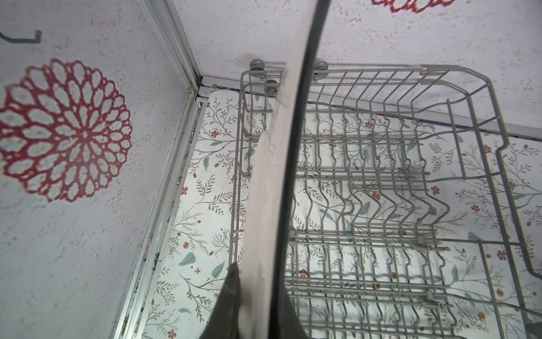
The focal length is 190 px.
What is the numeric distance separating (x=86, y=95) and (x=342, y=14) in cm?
39.0

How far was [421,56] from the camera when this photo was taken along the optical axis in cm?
33.8

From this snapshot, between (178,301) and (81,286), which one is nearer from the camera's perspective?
(81,286)

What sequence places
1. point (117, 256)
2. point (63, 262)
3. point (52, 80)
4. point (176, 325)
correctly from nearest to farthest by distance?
point (52, 80) < point (63, 262) < point (176, 325) < point (117, 256)

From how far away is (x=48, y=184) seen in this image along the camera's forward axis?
226 mm

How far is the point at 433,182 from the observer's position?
381 millimetres

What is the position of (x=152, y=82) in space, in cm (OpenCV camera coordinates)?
(-19.9, -15.5, 37.0)

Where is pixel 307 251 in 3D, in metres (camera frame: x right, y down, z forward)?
(0.098, 0.147, 0.356)

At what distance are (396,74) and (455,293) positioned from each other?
382 mm

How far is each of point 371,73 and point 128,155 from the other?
0.483 metres

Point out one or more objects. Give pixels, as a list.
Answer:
- grey wire dish rack [381, 176]
- square white black-rimmed plate [272, 191]

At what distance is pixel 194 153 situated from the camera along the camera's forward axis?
41.7cm

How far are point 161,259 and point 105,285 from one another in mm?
98

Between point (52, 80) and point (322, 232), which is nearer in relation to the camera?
point (52, 80)

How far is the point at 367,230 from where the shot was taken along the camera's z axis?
1.185 ft

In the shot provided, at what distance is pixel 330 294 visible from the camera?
1.104ft

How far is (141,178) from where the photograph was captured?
389 millimetres

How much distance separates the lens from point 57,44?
209 mm
